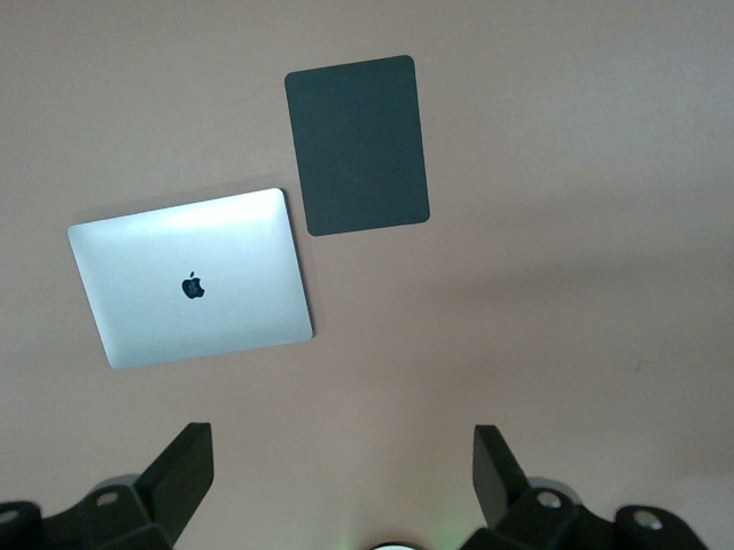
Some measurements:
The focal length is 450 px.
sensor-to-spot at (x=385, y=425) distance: 66.0 centimetres
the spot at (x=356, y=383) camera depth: 64.6 centimetres
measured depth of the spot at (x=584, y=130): 56.1 centimetres
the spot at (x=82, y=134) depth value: 57.8 centimetres
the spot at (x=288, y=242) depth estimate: 59.2 centimetres
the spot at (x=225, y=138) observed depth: 57.4 centimetres
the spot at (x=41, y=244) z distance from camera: 61.2 centimetres
